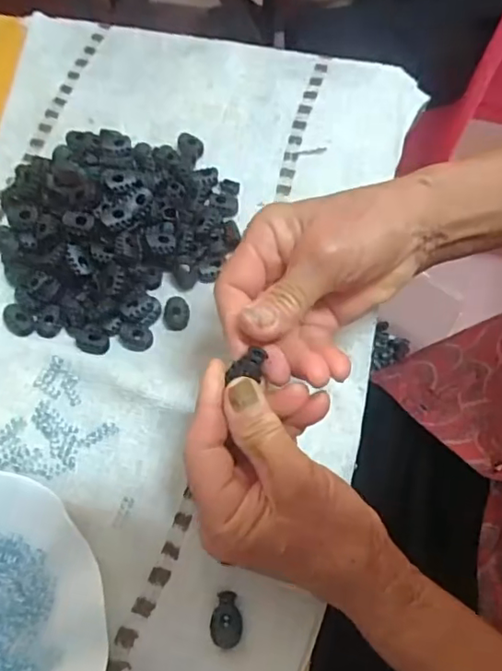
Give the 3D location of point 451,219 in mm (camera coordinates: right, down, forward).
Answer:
(108, -61, 312)

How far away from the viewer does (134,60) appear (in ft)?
1.683

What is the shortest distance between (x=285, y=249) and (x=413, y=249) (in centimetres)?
6.9

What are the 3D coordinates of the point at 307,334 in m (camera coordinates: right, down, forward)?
(0.030, 0.000, 0.304)

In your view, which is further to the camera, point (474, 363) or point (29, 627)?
point (474, 363)

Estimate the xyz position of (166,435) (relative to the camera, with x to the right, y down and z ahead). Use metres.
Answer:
(-0.053, 0.063, 0.335)

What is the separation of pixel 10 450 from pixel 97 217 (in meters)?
0.164

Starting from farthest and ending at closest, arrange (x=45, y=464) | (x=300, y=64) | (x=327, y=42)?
(x=327, y=42), (x=300, y=64), (x=45, y=464)

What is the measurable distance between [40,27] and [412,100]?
0.335 m

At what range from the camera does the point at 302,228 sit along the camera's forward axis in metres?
0.290

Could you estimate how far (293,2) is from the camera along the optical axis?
777 millimetres

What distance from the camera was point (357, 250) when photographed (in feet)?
0.923

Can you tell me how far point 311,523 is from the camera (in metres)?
0.234

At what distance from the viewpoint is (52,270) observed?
36.9 cm

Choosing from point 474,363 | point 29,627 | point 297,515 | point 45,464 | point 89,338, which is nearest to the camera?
point 297,515

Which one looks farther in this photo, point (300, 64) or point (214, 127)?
point (300, 64)

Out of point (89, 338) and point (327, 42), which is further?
point (327, 42)

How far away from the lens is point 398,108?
1.619ft

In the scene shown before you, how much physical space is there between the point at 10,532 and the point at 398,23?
2.470 ft

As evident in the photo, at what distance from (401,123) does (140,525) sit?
0.386 metres

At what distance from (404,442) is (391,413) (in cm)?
2.6

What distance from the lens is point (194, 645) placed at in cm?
27.6

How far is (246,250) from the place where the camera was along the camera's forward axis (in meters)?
0.296
